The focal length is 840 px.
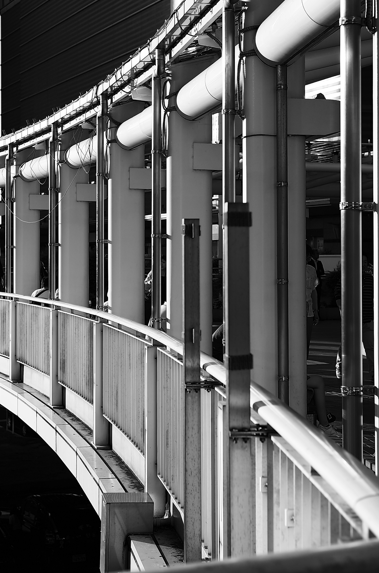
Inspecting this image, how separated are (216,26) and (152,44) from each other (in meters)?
1.33

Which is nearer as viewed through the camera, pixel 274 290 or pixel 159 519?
pixel 159 519

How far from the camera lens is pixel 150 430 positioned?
18.4 ft

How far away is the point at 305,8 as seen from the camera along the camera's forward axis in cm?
546

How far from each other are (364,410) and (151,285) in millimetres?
3077

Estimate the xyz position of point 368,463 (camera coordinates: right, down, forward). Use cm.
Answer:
(131, 129, 626)

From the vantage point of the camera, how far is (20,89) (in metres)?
45.1

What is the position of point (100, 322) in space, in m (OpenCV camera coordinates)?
(-0.81, 0.33, 7.61)

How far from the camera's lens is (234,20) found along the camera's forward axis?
674 cm

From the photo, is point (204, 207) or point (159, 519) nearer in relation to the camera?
point (159, 519)

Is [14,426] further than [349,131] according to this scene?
Yes

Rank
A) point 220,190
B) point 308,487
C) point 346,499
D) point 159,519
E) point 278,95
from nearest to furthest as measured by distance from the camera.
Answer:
1. point 346,499
2. point 308,487
3. point 159,519
4. point 278,95
5. point 220,190

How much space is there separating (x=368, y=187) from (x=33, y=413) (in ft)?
34.4

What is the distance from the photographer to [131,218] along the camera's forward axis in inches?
478

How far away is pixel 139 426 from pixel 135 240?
6.20m

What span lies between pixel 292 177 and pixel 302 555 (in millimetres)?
5654

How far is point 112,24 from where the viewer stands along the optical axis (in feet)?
108

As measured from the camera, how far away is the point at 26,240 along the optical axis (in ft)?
57.1

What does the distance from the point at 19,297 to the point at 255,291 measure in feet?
16.4

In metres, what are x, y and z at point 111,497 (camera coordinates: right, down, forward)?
(-0.49, 1.32, 5.26)

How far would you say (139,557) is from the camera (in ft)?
16.0

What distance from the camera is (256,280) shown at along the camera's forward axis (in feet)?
23.4

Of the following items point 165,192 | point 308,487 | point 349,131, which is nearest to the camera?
point 308,487
